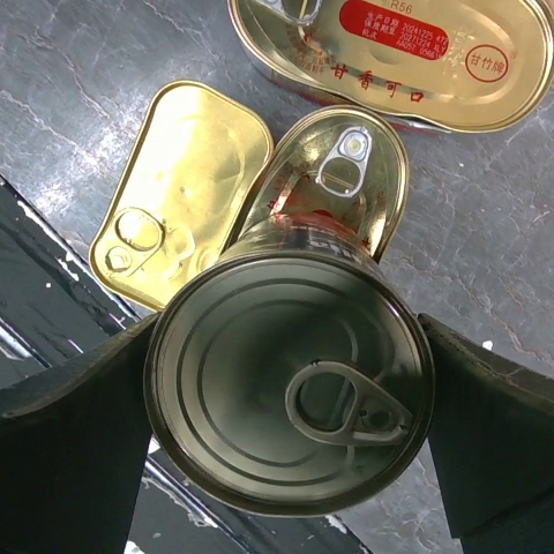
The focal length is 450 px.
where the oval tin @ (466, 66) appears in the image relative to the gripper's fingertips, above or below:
above
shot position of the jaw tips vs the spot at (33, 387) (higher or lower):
higher
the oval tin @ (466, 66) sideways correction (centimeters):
8.0 right
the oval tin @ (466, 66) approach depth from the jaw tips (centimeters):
11.8
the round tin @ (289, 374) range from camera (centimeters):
11.2
